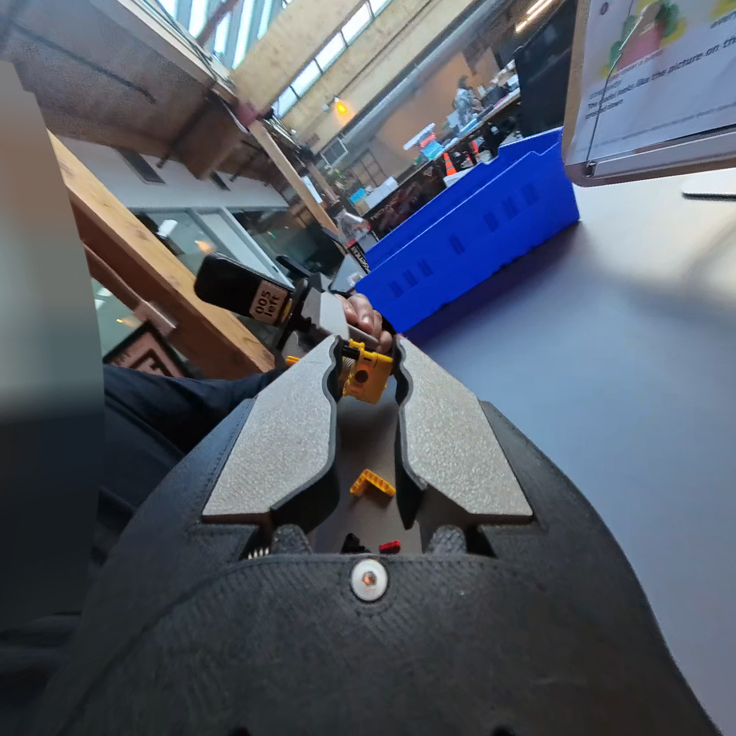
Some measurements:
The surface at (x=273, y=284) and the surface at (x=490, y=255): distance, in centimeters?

roughly 27.4 cm

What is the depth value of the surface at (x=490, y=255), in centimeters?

roughly 39.6 cm

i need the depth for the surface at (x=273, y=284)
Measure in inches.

roughly 12.0 in

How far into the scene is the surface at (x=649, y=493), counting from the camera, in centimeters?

roughly 14.1 cm

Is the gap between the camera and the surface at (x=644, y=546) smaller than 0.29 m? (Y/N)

Y

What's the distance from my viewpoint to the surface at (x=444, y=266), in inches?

roughly 15.9 in

